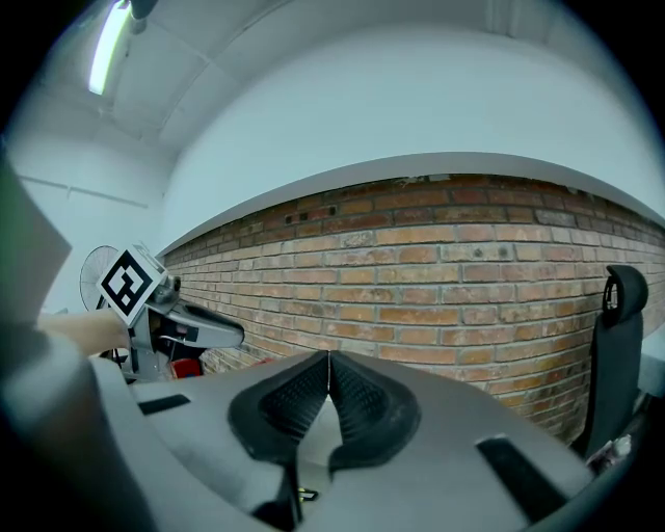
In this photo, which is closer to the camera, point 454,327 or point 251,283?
point 454,327

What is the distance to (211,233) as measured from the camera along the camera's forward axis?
0.860 m

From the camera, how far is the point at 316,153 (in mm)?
396

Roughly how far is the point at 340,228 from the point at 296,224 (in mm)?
181

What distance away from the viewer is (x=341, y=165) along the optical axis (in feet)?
1.198

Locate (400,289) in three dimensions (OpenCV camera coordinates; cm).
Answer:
(18.9, 6.0, 41.8)

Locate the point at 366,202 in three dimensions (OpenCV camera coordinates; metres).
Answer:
(0.106, -0.212, 0.475)

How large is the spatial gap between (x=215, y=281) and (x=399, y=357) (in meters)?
0.981

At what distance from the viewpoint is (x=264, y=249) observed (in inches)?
25.12

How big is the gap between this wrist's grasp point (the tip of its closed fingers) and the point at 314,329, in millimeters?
442

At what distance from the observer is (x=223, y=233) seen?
790 mm

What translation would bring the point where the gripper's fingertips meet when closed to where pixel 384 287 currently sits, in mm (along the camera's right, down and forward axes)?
(156, 2, 330)

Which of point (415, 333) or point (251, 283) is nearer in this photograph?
point (415, 333)

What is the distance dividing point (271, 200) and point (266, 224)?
0.151 meters

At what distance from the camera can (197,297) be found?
899mm

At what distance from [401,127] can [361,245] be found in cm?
35.0

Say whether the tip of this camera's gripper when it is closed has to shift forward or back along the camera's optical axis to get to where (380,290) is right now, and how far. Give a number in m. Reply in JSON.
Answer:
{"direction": "forward", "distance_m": 0.334}

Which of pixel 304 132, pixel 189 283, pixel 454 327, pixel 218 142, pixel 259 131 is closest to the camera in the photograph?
pixel 454 327

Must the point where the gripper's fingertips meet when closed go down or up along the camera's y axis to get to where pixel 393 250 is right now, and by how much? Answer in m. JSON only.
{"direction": "up", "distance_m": 0.102}

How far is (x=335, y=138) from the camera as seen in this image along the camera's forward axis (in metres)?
0.374

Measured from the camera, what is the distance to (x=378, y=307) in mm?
439

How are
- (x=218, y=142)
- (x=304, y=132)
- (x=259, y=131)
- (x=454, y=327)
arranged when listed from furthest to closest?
(x=218, y=142) > (x=259, y=131) > (x=304, y=132) > (x=454, y=327)

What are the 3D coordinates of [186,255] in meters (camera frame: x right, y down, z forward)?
(-1.255, -0.111, 1.054)

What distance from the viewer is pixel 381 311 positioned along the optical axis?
43.3 cm

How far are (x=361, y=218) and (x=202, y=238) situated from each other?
1119 mm

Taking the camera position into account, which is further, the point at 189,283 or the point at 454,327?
the point at 189,283

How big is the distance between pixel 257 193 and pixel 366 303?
1.694 ft
